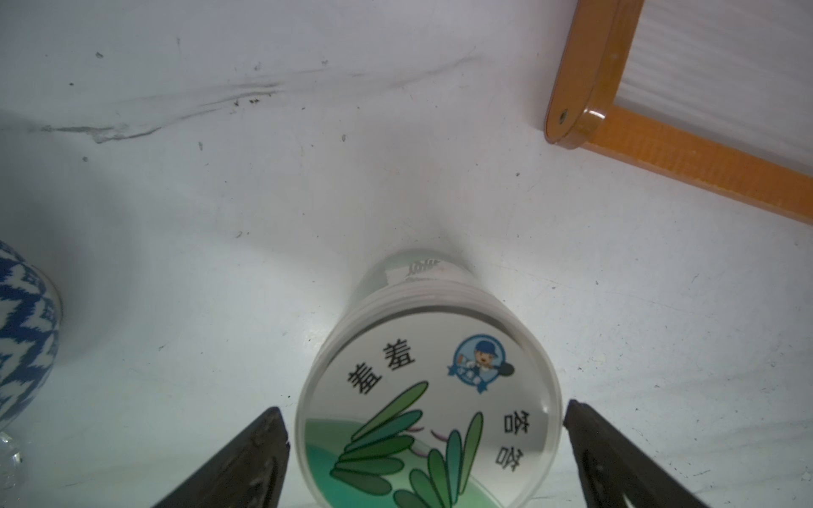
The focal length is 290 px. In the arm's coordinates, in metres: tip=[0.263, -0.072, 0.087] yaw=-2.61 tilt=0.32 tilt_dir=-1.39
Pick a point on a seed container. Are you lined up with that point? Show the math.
Seed container: at (429, 391)
Where the gripper would land: (421, 416)
Gap right in the picture ~ 0.001 m
Gap up in the picture ~ 0.014 m
Picture right, in the arm's axes = (cos(yaw), sin(yaw)) = (cos(-2.61), sin(-2.61)) = (-0.862, -0.507)
Picture up, in the arm's axes = (-sin(yaw), cos(yaw)) = (0.507, -0.862)
Move = gap right * picture right + gap up * picture up = 0.001 * (-0.862, -0.507) + 0.014 * (0.507, -0.862) = (0.006, -0.013) m
Goal = tip + move = (0.263, -0.072) + (0.006, -0.013) = (0.269, -0.085) m
Distance to move = sqrt(0.006**2 + (-0.013)**2) = 0.014 m
Lined up (within 0.02 m)? 0.014 < 0.02, so yes
